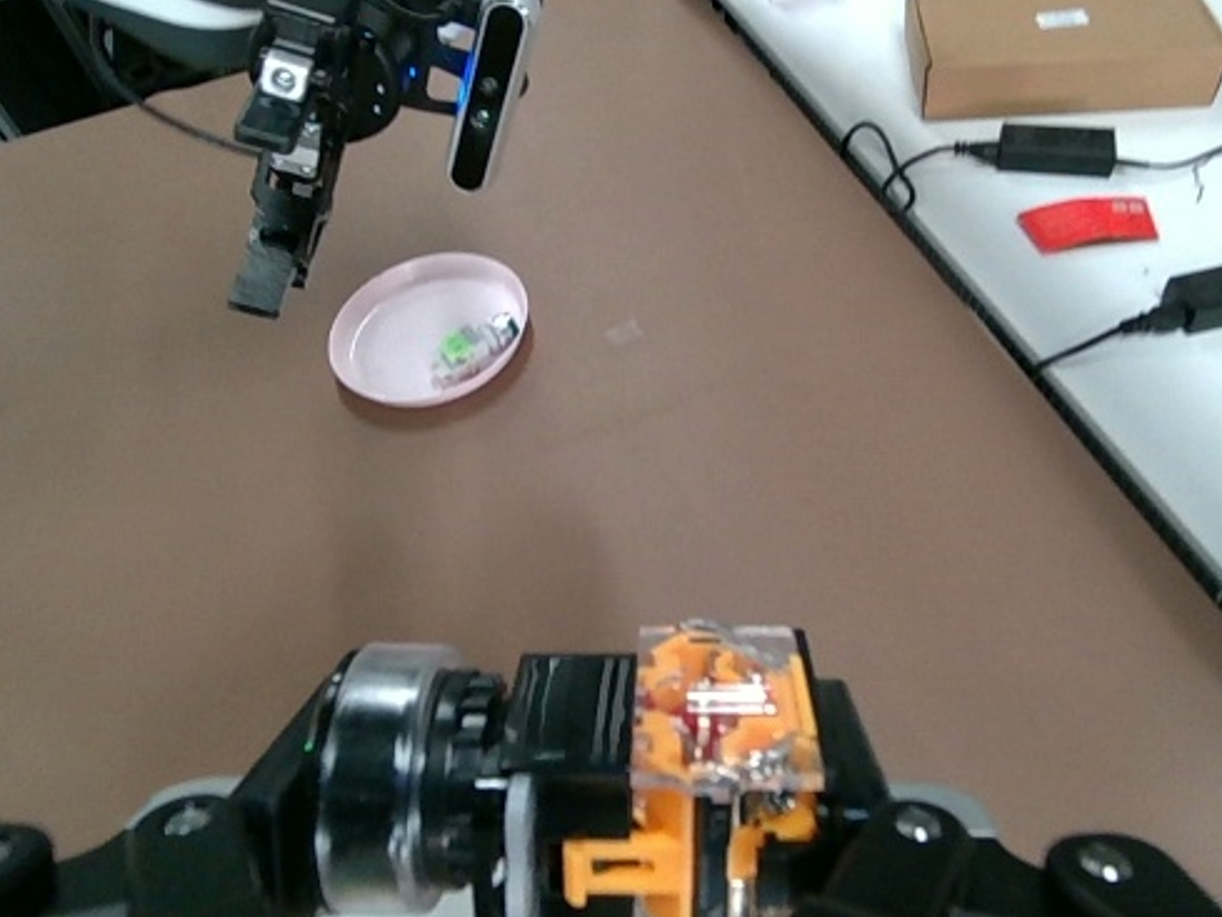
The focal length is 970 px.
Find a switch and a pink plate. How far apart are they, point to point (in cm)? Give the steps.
Switch: pixel (713, 830), depth ≈ 11.8 cm
Pink plate: pixel (388, 326), depth ≈ 89.6 cm
Difference in the image plane ≈ 27.3 cm
Depth difference = 89.6 - 11.8 = 77.8 cm
Total distance = √(difference in the image plane² + depth difference²) = √(27.3² + 77.8²) = 82.5 cm
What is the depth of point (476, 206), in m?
1.01
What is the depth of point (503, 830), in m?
0.12
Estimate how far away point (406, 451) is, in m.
0.81
